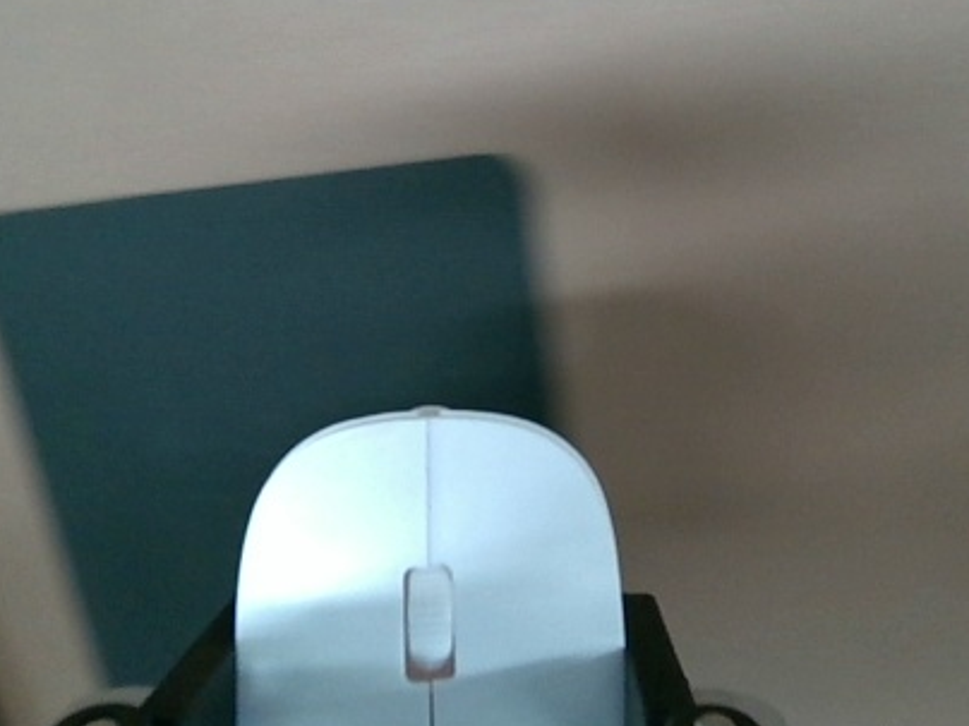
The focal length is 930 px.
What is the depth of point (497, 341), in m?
0.256
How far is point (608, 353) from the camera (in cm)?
25.5
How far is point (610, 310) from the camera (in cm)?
25.1
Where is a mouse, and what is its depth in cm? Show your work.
Pixel: (430, 609)
Edges: (236, 628), (622, 628)
Size in the image = 622 - 236 = 386 px
Real size ≈ 5.7 cm
Distance = focal length · real size / size in the image = 930 · 5.7 / 386 = 13.7 cm
